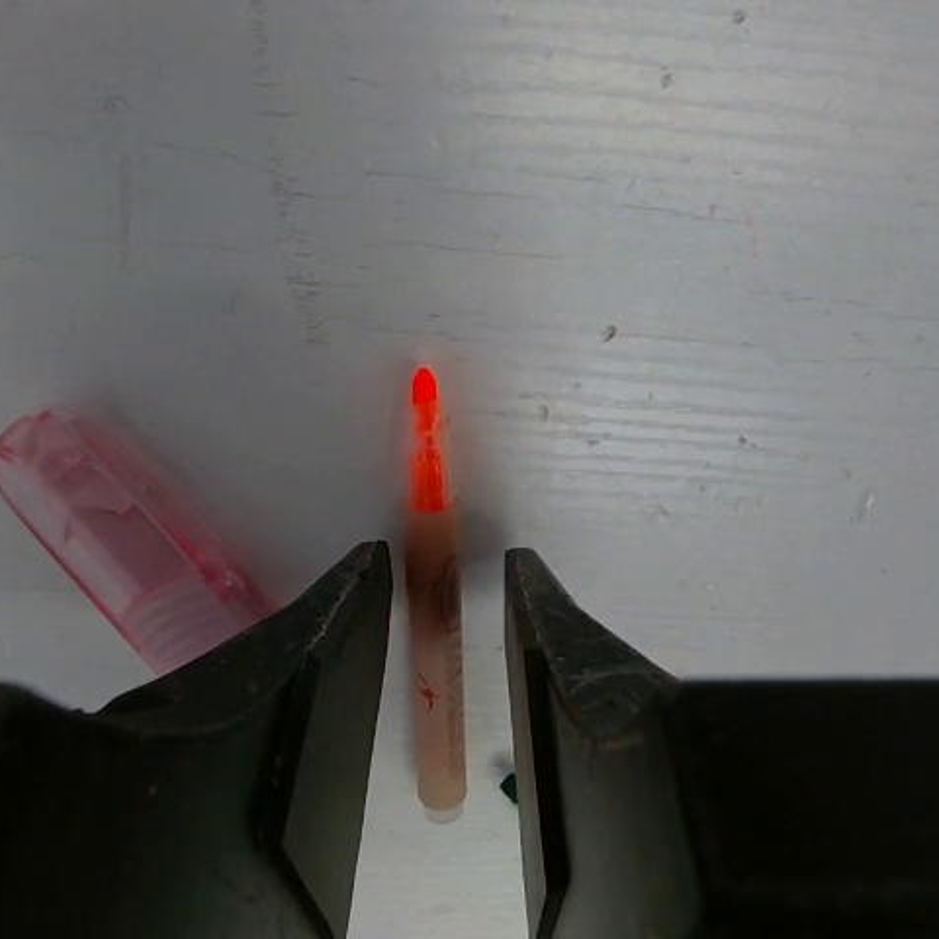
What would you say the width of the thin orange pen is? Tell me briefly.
The thin orange pen: about 11 mm.
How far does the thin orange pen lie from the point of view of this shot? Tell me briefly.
Roughly 152 mm.
